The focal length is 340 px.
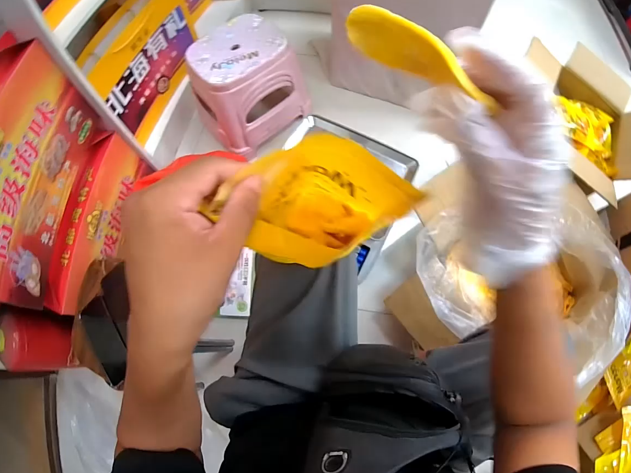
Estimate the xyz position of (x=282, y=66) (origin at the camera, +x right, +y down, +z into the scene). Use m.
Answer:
(-0.097, -0.415, 0.759)

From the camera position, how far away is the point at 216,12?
102.6cm

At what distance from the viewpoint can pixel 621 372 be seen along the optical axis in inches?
24.62

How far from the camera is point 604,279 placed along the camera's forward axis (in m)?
0.612

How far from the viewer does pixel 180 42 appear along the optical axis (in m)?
0.831

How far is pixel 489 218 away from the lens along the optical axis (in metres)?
0.175

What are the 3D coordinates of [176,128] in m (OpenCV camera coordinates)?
(-0.441, -0.329, 0.948)

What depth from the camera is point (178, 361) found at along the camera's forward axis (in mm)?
189

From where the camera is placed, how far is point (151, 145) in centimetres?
85.3

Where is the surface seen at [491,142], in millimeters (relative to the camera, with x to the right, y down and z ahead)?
(89, -50, 153)

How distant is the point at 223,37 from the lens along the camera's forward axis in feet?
2.441

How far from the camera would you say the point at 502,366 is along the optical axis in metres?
0.239
